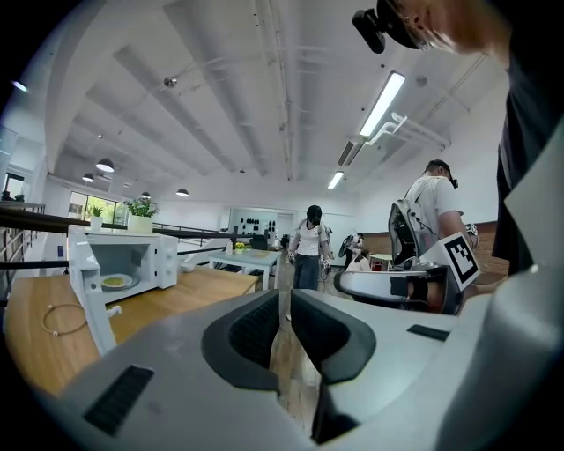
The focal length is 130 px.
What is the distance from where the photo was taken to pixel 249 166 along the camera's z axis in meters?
4.648

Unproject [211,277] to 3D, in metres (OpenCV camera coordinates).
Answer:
(-0.473, 0.342, 0.759)

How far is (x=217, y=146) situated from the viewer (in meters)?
3.514

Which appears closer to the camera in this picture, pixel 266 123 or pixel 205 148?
pixel 266 123

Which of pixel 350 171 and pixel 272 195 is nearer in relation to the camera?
pixel 350 171

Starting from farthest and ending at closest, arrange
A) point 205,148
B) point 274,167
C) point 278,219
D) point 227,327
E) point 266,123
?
point 278,219 > point 274,167 > point 205,148 > point 266,123 > point 227,327

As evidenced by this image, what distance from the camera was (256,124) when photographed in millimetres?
2653

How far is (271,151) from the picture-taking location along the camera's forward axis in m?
3.693

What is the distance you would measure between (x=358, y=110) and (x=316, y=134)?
1.099m

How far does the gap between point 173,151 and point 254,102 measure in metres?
3.228

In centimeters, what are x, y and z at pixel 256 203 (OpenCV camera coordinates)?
(-111.6, -88.2, 524.5)

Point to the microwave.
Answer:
(131,261)

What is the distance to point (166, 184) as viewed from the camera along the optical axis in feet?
16.115

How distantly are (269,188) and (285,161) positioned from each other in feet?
5.291

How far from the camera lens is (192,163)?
4127 millimetres

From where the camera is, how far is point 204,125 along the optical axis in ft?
8.517

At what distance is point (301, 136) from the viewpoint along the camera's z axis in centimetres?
292.5

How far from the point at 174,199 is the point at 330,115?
21.660 feet
